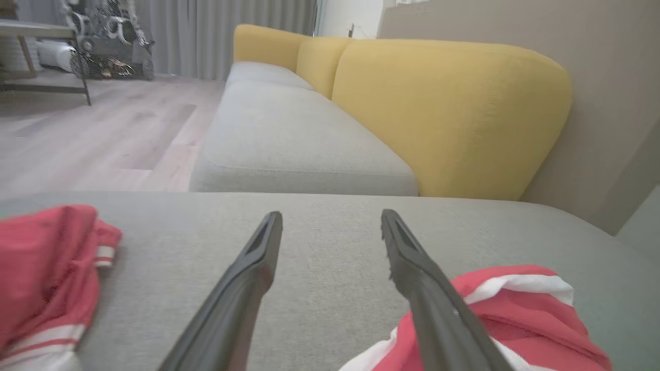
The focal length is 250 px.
Tell me if pixel <371, 183> is farther away than pixel <295, 233>. Reply YES or NO.
=> YES.
Relative to the camera, is pixel <242, 64> nearer than the yellow upholstered backrest at <454, 113>? Reply YES or NO.
=> NO.
dist the yellow upholstered backrest at <454, 113> to pixel <521, 168>?
=> 248 mm.
Which one is more distant from the lens: pixel <521, 168> or pixel <506, 19>?
=> Pixel <506, 19>.
At what distance from the camera does pixel <572, 56> appear?
=> 646 mm.
How far is pixel <560, 132> from where the picture was taken?
=> 666 mm.
